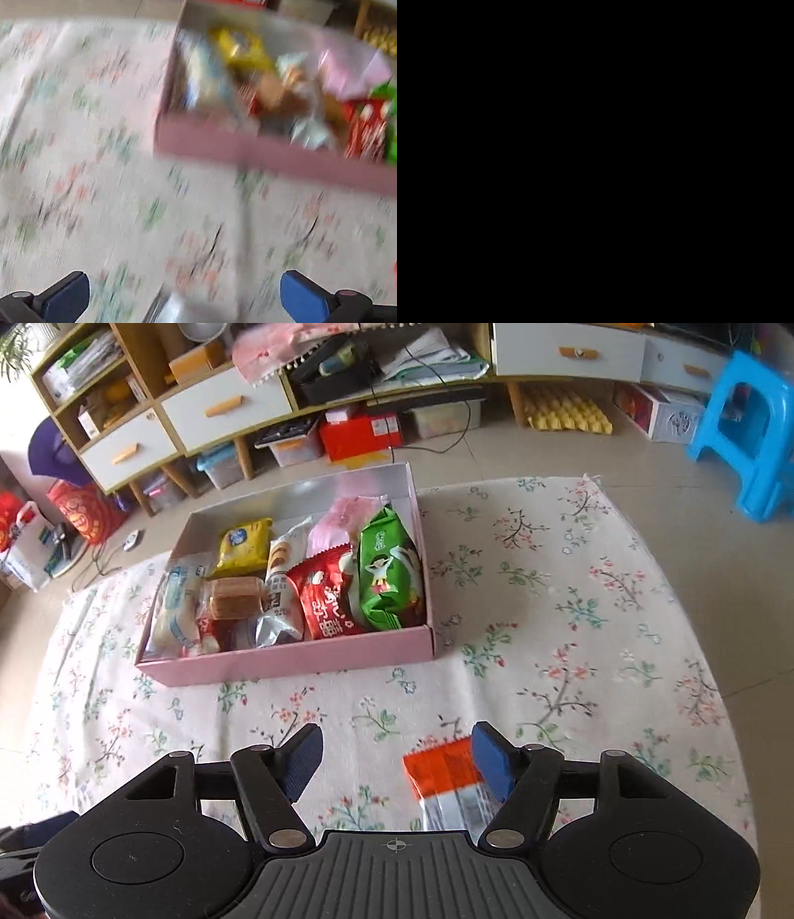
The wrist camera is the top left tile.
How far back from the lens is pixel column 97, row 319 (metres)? 0.185 m from the camera.
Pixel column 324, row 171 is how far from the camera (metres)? 0.258 m, roughly.
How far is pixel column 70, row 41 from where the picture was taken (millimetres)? Around 331 mm.
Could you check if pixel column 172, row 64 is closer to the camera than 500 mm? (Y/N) Y.
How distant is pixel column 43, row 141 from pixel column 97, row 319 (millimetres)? About 148 mm, straight-line.
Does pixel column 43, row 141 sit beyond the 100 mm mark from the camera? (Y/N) Y.
